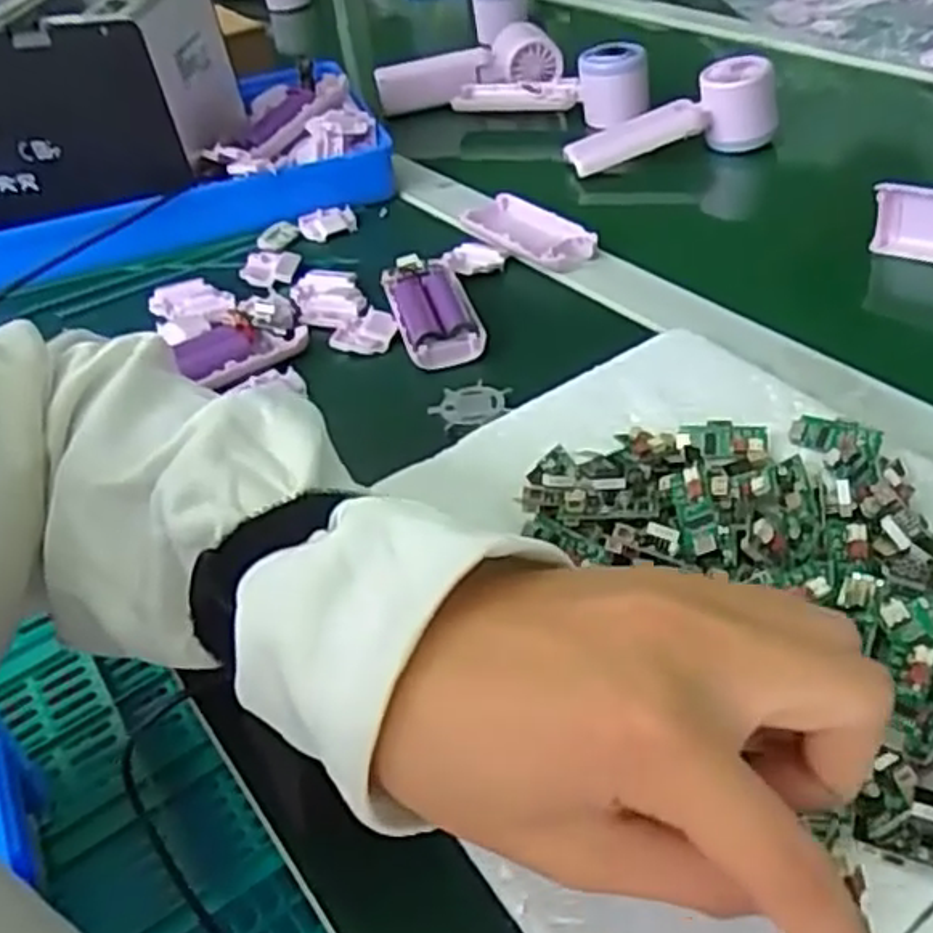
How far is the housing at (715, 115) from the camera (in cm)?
71.4
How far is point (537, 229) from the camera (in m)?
0.617
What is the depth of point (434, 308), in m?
0.543
